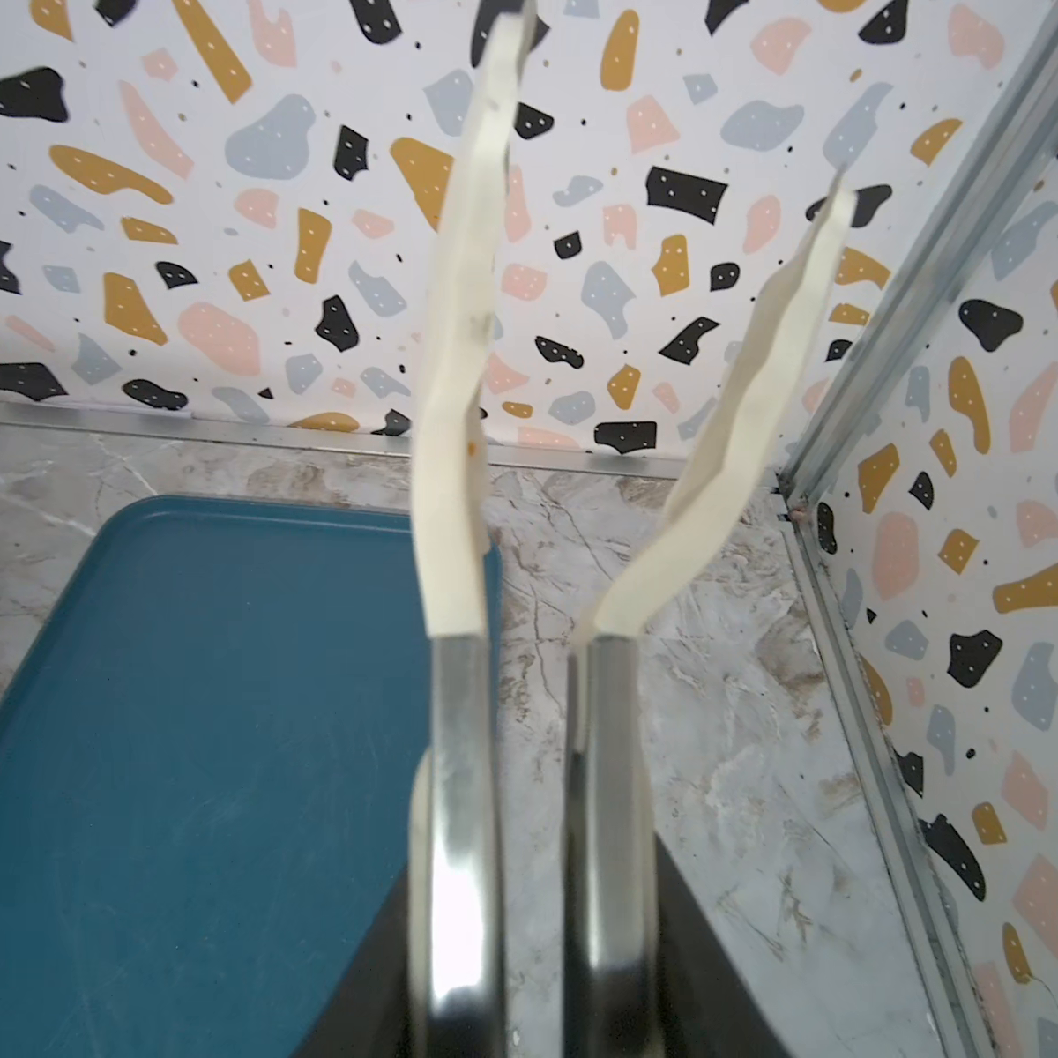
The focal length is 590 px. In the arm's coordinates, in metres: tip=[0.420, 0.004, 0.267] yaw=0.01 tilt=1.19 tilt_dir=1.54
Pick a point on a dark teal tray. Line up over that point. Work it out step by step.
Dark teal tray: at (160, 857)
Where the gripper would land: (532, 863)
Error right in the picture ≈ -0.160 m
Error up in the picture ≈ 0.055 m
Picture right, in the arm's axes = (cos(yaw), sin(yaw)) = (cos(0.01), sin(0.01)) = (1.000, 0.010)
Picture up, in the arm's axes = (-sin(yaw), cos(yaw)) = (-0.010, 1.000)
Move = error right × picture right + error up × picture up = -0.160 × (1.000, 0.010) + 0.055 × (-0.010, 1.000) = (-0.161, 0.053) m
New position = tip + move = (0.420, 0.004) + (-0.161, 0.053) = (0.259, 0.057) m
Length of the move = √((-0.161)² + 0.053²) = 0.169 m
Already lined up (within 0.02 m)? 0.169 ≥ 0.02, so no
